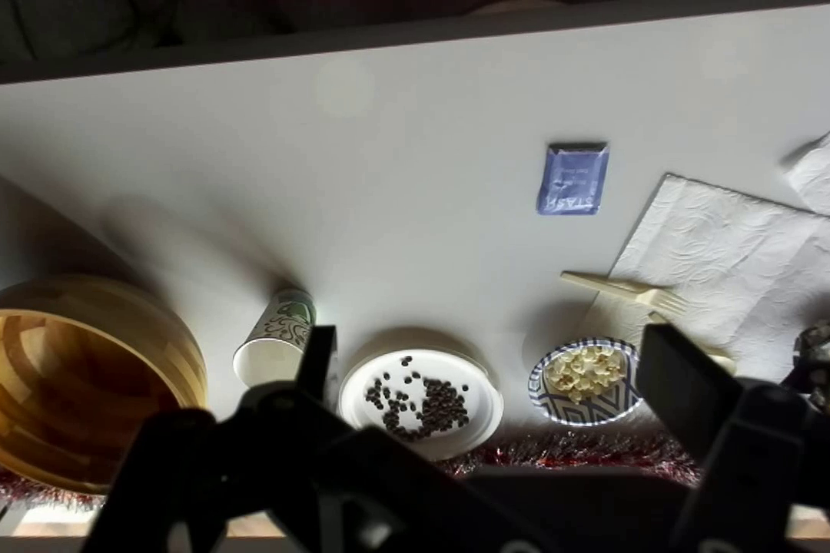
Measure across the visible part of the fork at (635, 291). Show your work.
Physical size: about 13.5 cm
Opposite edges: (579, 273), (686, 308)
Apparent size = sqrt((686 - 579)^2 + (308 - 273)^2) = 113 px
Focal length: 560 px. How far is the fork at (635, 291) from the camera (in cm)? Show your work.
Depth = focal length * physical size / apparent size = 560 * 13.5 / 113 = 66.9 cm
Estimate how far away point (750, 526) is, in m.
0.074
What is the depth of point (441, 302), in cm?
68.8
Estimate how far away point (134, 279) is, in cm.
70.4
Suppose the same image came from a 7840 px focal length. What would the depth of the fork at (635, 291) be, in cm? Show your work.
Depth = focal length * physical size / apparent size = 7840 * 13.5 / 113 = 936.6 cm
